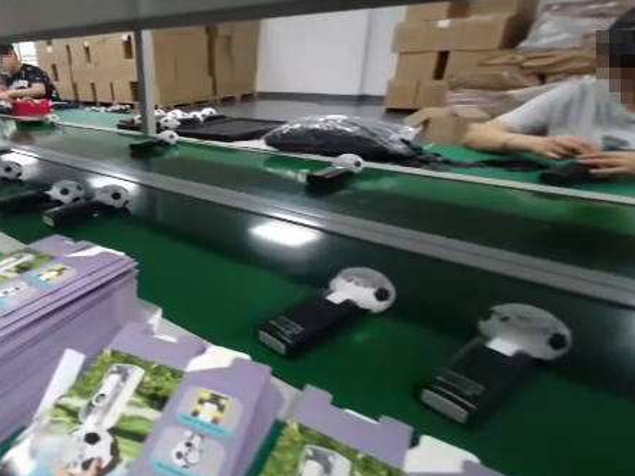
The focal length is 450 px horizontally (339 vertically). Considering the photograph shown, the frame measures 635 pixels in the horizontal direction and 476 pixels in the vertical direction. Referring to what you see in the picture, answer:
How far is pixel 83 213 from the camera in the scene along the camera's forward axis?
0.72m

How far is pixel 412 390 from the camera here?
463 millimetres

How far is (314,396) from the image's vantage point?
0.41m

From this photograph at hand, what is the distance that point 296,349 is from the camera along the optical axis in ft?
1.58

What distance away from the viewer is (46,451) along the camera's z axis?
0.983ft

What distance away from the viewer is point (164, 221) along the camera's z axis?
170.7cm

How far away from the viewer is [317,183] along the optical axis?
40.78 inches

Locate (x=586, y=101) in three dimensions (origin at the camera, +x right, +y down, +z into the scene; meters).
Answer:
(0.641, -0.471, 1.402)

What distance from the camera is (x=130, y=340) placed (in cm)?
40.9

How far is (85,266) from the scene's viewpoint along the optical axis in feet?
1.33
